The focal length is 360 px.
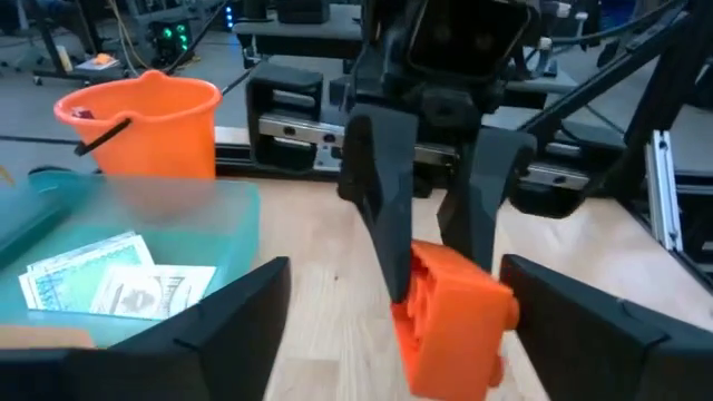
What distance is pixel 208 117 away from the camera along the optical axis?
0.400 metres

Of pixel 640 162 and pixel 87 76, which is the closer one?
pixel 640 162

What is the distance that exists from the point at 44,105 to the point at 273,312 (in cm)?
405.4

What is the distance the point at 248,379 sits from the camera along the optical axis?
78 millimetres

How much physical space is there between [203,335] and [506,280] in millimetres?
80

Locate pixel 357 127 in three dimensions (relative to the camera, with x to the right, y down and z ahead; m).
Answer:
(-0.001, -0.034, 0.160)

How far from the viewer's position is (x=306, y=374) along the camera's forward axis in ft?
0.910

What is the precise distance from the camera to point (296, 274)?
366 millimetres

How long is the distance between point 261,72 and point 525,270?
0.442ft

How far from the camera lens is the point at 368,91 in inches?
6.77

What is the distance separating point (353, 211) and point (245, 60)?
0.647 metres

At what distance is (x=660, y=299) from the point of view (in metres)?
0.357

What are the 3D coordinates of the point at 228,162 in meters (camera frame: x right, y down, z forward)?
(-0.190, -0.062, 0.524)

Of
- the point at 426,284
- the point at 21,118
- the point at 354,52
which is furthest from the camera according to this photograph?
the point at 21,118

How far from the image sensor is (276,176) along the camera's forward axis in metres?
0.518

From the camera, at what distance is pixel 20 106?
2.984m

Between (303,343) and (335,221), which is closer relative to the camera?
(303,343)
